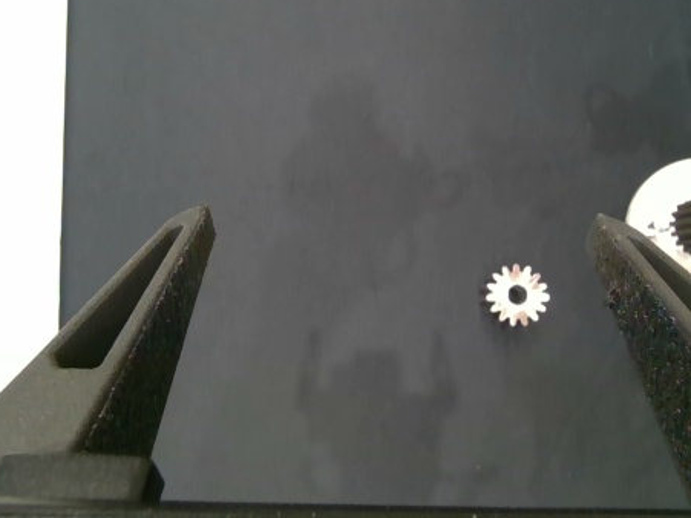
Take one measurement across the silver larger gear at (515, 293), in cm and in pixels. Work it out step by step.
Actual span ≈ 4.9 cm
Opposite edges: (493, 275), (539, 313)
Span in pixels = √((539 − 493)² + (313 − 275)²) = 60 px
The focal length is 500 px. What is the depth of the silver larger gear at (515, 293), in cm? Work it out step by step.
Depth = focal length × actual span / span in pixels = 500 × 4.9 / 60 = 40.8 cm
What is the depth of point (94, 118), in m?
0.47
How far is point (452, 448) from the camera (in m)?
0.41
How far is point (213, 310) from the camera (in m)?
0.44
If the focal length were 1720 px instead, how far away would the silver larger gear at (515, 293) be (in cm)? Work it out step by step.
Depth = focal length × actual span / span in pixels = 1720 × 4.9 / 60 = 140.5 cm
